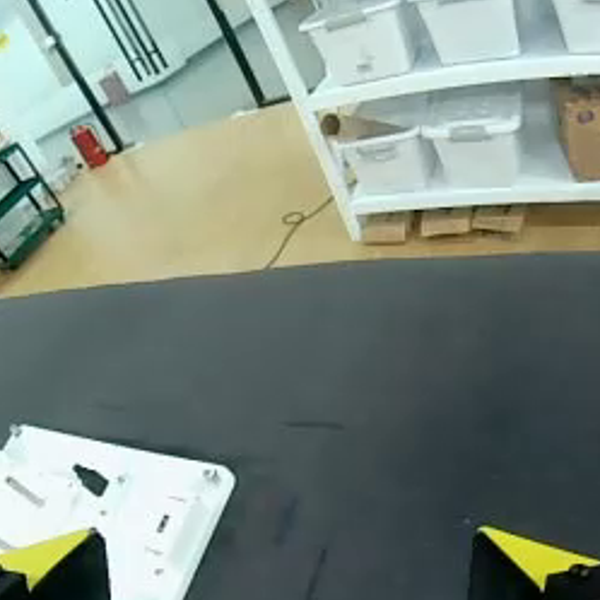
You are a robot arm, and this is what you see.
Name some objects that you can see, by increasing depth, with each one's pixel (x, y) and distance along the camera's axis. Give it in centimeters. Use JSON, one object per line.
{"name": "white plastic bin", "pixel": [473, 136], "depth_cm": 125.1}
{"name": "white plastic bin", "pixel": [401, 160], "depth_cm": 140.8}
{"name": "cardboard box", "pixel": [492, 218], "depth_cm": 142.0}
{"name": "cardboard box", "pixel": [454, 220], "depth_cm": 148.6}
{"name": "cardboard box", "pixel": [393, 227], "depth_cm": 160.0}
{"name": "red fire extinguisher", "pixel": [85, 138], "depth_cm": 319.5}

